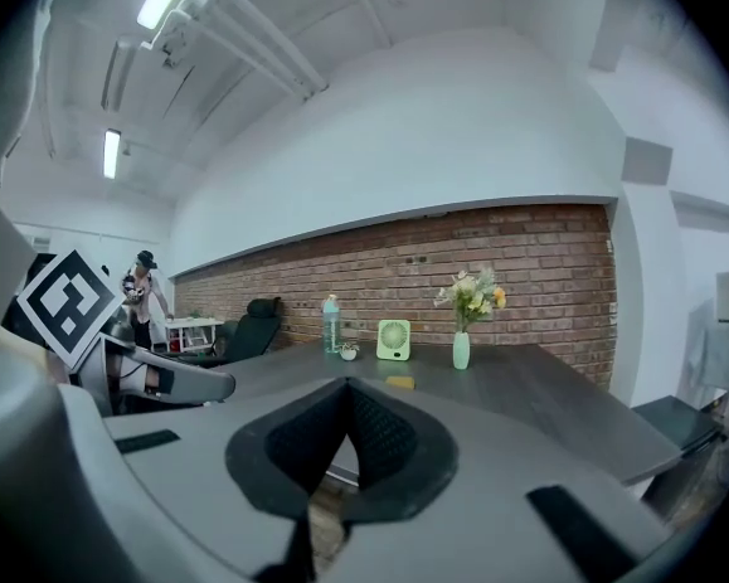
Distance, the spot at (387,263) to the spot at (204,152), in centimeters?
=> about 317.8 centimeters
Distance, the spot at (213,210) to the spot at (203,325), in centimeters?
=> about 133.0 centimeters
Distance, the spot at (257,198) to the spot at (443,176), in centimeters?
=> about 142.1 centimeters
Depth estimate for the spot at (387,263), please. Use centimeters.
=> about 104.8 centimeters
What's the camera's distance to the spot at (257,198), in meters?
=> about 1.362 meters
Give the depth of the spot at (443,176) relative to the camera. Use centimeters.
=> about 79.6 centimeters
